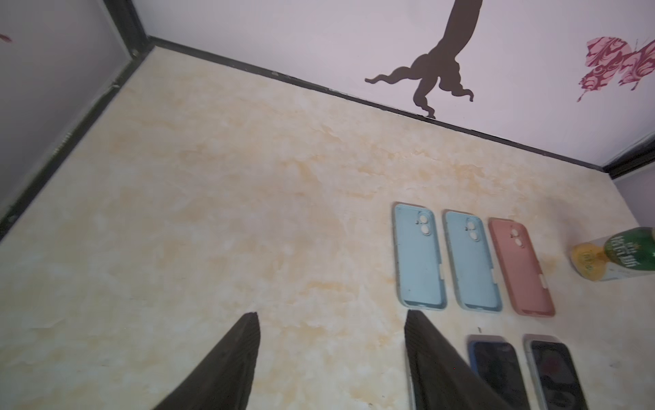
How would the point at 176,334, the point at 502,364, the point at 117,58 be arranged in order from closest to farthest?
the point at 176,334 → the point at 502,364 → the point at 117,58

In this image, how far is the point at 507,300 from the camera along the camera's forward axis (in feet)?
1.19

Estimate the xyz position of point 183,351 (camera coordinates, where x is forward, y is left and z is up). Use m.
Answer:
(0.245, 0.156, -0.155)

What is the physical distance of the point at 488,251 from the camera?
1.282 feet

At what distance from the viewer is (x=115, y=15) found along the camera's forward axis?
403mm

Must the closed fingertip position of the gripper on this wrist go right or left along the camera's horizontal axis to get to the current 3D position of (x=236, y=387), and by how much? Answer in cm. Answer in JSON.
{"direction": "left", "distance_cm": 3.1}

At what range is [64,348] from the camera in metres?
0.23

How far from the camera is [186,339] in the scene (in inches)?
9.82

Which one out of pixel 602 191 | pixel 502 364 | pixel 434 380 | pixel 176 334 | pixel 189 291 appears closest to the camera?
pixel 434 380

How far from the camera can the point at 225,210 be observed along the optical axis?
12.68 inches

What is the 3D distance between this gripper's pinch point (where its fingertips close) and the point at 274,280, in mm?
220

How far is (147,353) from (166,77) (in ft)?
1.30

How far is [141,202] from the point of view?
301 millimetres

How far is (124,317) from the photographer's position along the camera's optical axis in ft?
0.81

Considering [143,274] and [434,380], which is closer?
[434,380]

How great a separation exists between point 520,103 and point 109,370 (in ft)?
2.65

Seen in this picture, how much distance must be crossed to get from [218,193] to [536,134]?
29.71 inches

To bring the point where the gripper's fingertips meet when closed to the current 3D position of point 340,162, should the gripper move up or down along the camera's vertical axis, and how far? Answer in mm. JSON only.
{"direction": "up", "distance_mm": 106}

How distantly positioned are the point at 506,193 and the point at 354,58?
405 millimetres

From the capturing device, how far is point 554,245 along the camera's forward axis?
17.35 inches

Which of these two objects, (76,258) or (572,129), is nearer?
(76,258)

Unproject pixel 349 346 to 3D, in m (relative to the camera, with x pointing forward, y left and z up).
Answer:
(0.283, -0.025, -0.174)

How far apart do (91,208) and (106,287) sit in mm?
99

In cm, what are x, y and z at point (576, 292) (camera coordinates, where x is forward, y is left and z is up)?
(40.2, -43.3, -15.9)

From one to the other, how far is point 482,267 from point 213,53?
2.056 ft

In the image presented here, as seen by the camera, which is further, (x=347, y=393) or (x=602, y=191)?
(x=602, y=191)

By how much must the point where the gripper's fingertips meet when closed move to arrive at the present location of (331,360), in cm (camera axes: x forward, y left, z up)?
(17.7, -0.2, -13.2)
